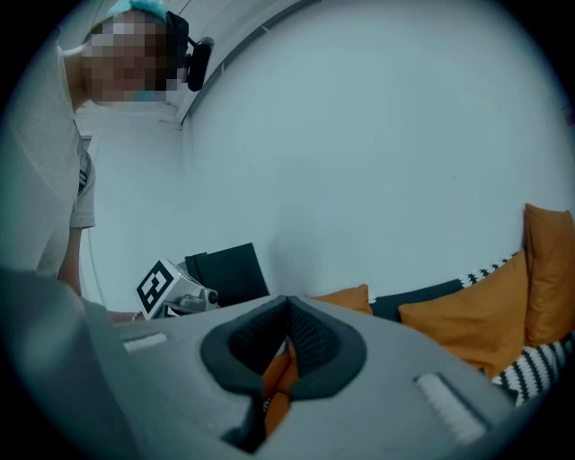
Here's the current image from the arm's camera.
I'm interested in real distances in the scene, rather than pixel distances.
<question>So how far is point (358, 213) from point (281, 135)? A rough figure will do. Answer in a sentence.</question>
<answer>Taking depth into account, point (358, 213) and point (281, 135) are 539 mm apart.</answer>
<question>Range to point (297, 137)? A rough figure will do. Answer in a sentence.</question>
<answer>The camera depth at point (297, 137) is 575 mm.</answer>
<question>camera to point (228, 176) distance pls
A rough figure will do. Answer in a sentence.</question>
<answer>The photo places point (228, 176) at a depth of 866 mm.</answer>
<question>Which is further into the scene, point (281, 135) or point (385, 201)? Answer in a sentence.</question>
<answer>Of point (281, 135) and point (385, 201), the one sitting further away is point (281, 135).</answer>
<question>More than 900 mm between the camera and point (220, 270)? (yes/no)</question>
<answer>no</answer>
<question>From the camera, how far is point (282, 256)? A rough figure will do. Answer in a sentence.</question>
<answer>The distance between the lens and point (282, 256) is 711 mm.</answer>
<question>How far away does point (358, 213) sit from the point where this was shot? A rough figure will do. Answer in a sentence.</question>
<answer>The range from the camera to point (358, 213) is 492 mm.</answer>
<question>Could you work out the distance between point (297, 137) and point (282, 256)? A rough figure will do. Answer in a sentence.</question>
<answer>The real-world distance between point (297, 137) and point (282, 256) is approximately 604 mm.</answer>
